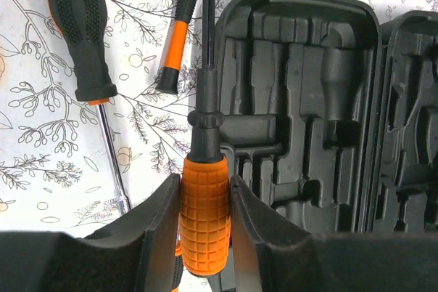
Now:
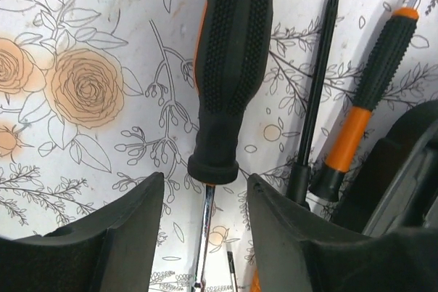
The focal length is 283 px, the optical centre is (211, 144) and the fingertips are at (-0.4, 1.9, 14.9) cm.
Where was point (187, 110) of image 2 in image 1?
[63, 58]
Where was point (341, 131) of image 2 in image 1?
[171, 41]
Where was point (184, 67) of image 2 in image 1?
[48, 24]
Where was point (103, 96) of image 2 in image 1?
out of view
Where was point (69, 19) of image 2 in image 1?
out of view
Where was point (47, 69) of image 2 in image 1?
out of view
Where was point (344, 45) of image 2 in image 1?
out of view
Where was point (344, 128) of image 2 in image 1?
[172, 38]
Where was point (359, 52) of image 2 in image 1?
out of view
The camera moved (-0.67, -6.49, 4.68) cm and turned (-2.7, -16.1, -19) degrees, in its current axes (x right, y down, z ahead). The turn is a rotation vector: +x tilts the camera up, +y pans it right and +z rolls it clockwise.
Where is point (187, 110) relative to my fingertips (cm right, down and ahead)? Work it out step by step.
Match in image 1: (63, 58)
Lens distortion: small
With the camera's turn undone = (63, 58) rotated by (2.7, 16.1, 19) degrees = (185, 23)
Shift in y = 23 - 110 = -87 px
Pixels from centre = 23 - 144 = -121 px
Depth = (focal length * move down - pixels from centre * move ahead) / shift = (283 * (-6.49) - (-121) * 4.68) / (-87) = (-1836.67 - (-566.28)) / (-87) = -1270.39 / (-87) = 14.6 cm
Right of the camera = (x - centre x) * depth / focal length = (187 - 211) * 14.6 / 283 = -1.2 cm
Down from the camera = (y - centre y) * depth / focal length = (110 - 144) * 14.6 / 283 = -1.8 cm
Offset = (right, down, depth) - fingertips = (-1.2, -1.8, 14.6) - (-0.4, 1.9, 14.9) = (-0.8, -3.7, -0.3) cm
Between the fingers? no
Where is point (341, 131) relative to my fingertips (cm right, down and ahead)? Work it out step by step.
Match in image 1: (171, 41)
Lens distortion: small
With the camera's turn undone = (171, 41) rotated by (2.7, 16.1, 19) degrees = (289, 30)
Shift in y = 30 - 131 = -101 px
Pixels from centre = 30 - 144 = -114 px
Depth = (focal length * move down - pixels from centre * move ahead) / shift = (283 * (-6.49) - (-114) * 4.68) / (-101) = (-1836.67 - (-533.52)) / (-101) = -1303.15 / (-101) = 12.9 cm
Right of the camera = (x - centre x) * depth / focal length = (341 - 211) * 12.9 / 283 = 5.9 cm
Down from the camera = (y - centre y) * depth / focal length = (131 - 144) * 12.9 / 283 = -0.6 cm
Offset = (right, down, depth) - fingertips = (5.9, -0.6, 12.9) - (-0.4, 1.9, 14.9) = (6.3, -2.5, -2.0) cm
Between the fingers? no
